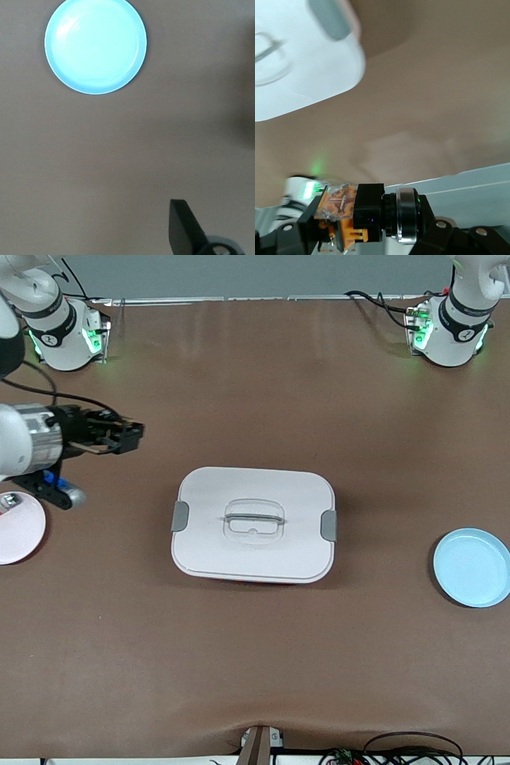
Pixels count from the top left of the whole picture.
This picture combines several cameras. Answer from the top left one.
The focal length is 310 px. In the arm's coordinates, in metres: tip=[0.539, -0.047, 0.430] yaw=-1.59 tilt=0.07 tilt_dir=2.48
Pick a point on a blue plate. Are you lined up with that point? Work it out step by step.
Blue plate: pixel (95, 41)
Going straight down, the gripper lands at: (101, 101)
Offset right in the picture ~ -0.009 m
Offset up in the picture ~ 0.111 m
Picture right, in the arm's axes = (cos(yaw), sin(yaw)) = (cos(-1.59), sin(-1.59)) = (-0.019, -1.000)
Picture up, in the arm's axes = (-sin(yaw), cos(yaw)) = (1.000, -0.019)
Move = offset right * picture right + offset up * picture up = -0.009 * (-0.019, -1.000) + 0.111 * (1.000, -0.019) = (0.111, 0.007) m
Goal = tip + move = (0.539, -0.047) + (0.111, 0.007) = (0.650, -0.040) m
Distance to move = sqrt(0.111**2 + 0.007**2) = 0.111 m
Lined up (within 0.02 m)? 0.111 >= 0.02, so no
